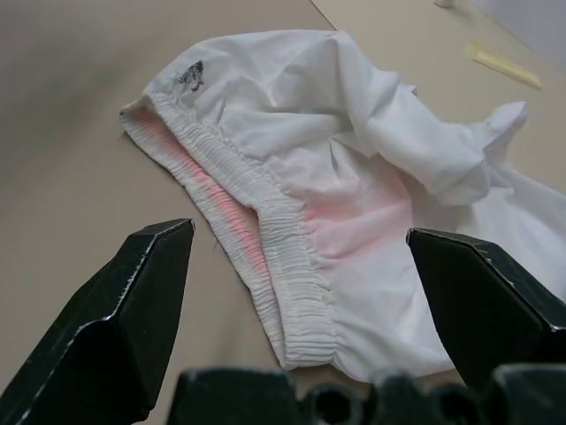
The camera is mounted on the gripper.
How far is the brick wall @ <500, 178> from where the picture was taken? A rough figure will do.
Not visible

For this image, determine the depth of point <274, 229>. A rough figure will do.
0.23 m

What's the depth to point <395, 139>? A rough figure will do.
0.25 m

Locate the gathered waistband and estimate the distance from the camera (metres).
<265, 221>, 0.23 m

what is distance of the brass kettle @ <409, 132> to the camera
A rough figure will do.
Not found

